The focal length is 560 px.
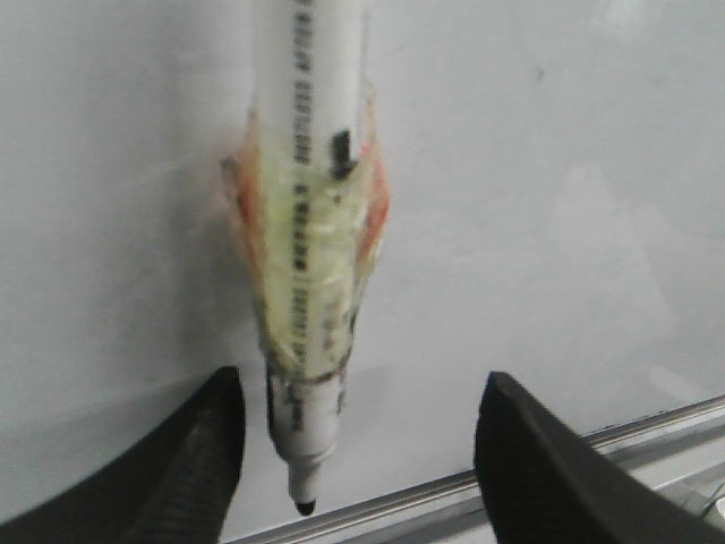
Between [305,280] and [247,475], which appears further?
[247,475]

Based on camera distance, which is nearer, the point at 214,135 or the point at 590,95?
the point at 214,135

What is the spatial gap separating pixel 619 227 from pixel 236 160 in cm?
10.3

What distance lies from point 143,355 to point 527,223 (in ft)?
0.29

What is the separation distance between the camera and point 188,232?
0.10 meters

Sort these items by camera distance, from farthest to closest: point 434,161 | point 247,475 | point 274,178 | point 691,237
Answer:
point 691,237 → point 247,475 → point 434,161 → point 274,178

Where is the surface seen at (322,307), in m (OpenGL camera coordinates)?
(-0.006, -0.008, -0.080)

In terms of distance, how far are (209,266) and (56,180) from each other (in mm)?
28

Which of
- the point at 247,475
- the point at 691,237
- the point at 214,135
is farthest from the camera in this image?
the point at 691,237

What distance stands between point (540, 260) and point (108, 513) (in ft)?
0.36

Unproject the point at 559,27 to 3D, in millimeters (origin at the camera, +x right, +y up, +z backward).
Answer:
(37, 42, -107)

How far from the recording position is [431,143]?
0.11 m

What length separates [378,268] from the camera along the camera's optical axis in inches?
4.63

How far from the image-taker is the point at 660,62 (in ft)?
0.40

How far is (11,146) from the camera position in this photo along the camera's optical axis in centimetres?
7.9

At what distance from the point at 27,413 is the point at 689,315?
0.627ft

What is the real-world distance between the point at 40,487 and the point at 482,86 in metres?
0.12

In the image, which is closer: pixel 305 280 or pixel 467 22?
pixel 305 280

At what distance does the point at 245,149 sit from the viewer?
79mm

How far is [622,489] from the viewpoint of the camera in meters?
0.07

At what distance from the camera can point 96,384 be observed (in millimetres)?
105

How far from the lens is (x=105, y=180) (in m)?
0.09

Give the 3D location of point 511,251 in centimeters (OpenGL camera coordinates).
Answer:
(3.5, 0.0, -13.3)
